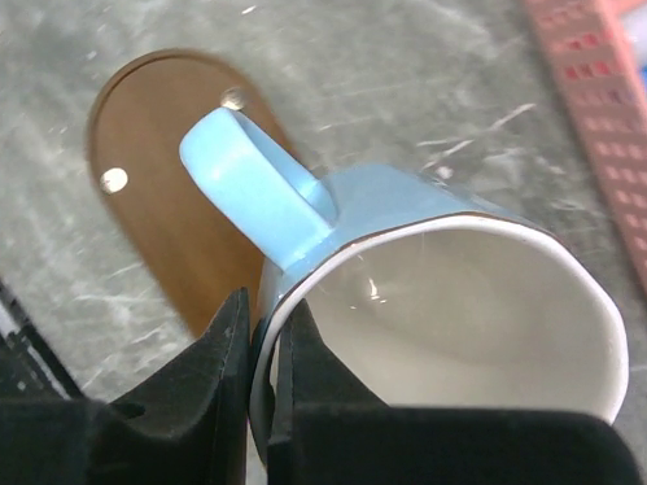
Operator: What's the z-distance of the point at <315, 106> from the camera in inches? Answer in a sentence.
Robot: The point at <315, 106> appears at a camera distance of 12.5 inches.
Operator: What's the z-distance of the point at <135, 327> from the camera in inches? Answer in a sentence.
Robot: The point at <135, 327> appears at a camera distance of 13.1 inches.
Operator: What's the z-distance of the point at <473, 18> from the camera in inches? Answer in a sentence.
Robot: The point at <473, 18> appears at a camera distance of 12.4 inches.
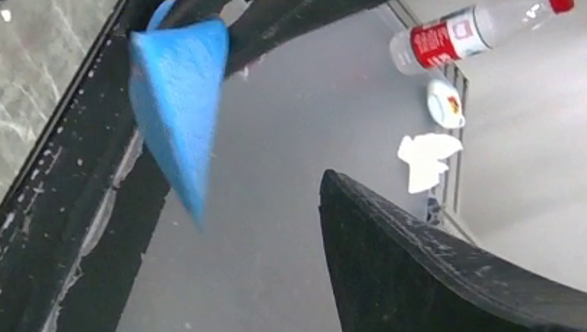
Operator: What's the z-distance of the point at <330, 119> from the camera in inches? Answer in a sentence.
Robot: The point at <330, 119> appears at a camera distance of 30.0 inches.
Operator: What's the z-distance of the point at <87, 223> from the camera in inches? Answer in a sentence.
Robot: The point at <87, 223> appears at a camera distance of 18.5 inches.
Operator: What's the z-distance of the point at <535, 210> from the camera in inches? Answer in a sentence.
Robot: The point at <535, 210> appears at a camera distance of 56.6 inches.
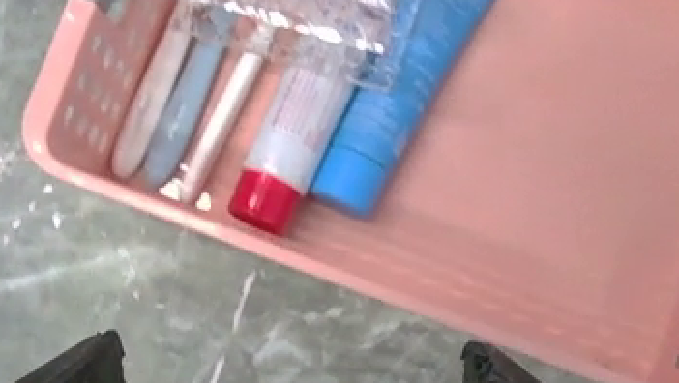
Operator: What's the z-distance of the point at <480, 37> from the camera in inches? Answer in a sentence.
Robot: The point at <480, 37> appears at a camera distance of 15.8 inches.
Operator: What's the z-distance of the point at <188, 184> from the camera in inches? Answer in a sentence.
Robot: The point at <188, 184> appears at a camera distance of 14.6 inches.
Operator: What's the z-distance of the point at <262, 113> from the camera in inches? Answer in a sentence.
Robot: The point at <262, 113> appears at a camera distance of 15.2 inches.
